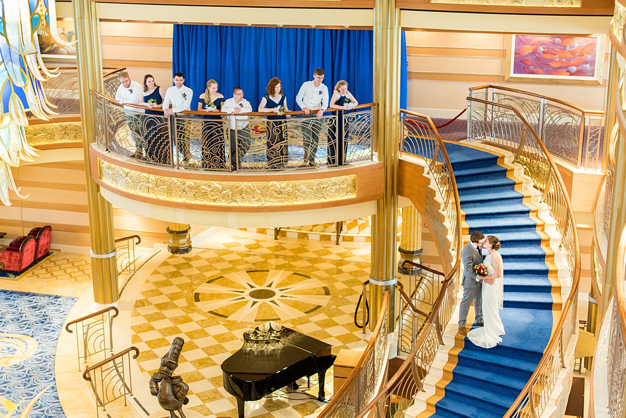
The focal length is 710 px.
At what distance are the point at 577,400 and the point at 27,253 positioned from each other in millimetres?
11242

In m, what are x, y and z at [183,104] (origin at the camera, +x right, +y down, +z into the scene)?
(-1.86, -1.51, 10.16)

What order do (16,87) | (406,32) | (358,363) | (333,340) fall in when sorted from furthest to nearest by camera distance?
(406,32)
(333,340)
(358,363)
(16,87)

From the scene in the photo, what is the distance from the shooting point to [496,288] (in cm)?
824

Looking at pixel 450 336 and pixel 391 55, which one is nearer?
pixel 450 336

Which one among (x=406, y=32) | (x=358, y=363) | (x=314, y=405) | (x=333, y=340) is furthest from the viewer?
(x=406, y=32)

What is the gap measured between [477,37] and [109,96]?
23.8 feet

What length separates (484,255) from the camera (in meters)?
9.65

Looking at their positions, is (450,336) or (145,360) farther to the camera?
(145,360)

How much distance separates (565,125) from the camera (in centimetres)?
1098

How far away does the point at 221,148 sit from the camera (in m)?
10.1

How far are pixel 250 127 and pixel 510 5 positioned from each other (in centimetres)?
403

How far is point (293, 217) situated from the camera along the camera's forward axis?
10.4 meters

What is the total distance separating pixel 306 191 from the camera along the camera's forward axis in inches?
406

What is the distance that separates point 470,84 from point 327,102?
4987 mm

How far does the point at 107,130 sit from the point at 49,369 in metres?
3.89

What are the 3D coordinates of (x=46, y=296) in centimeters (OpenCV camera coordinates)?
(-523, 172, 1383)

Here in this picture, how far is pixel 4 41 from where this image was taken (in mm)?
3709

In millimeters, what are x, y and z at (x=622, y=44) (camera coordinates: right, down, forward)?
(1794, -955, 4099)

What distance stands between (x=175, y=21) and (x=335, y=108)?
2.77 m

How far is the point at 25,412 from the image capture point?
9.85 meters

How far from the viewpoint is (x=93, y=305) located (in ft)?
43.2

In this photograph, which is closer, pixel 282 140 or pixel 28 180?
pixel 282 140
